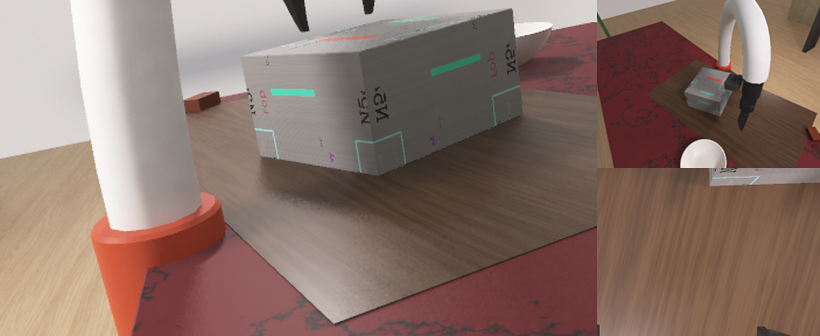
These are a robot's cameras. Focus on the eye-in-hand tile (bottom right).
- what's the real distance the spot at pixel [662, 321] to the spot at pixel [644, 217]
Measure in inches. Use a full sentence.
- The actual distance between the spot at pixel [662, 321] and the spot at pixel [644, 217] is close to 4.2 inches.
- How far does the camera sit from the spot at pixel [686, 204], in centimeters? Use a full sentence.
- The depth of the spot at pixel [686, 204] is 22.7 centimeters.
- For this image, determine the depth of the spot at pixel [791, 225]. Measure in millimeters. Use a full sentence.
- The spot at pixel [791, 225] sits 238 millimeters from the camera.
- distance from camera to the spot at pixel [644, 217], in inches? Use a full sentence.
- The range from the camera to the spot at pixel [644, 217] is 8.8 inches.
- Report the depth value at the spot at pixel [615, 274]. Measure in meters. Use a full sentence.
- The depth of the spot at pixel [615, 274] is 0.221 meters.
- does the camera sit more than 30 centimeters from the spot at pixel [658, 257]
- No.
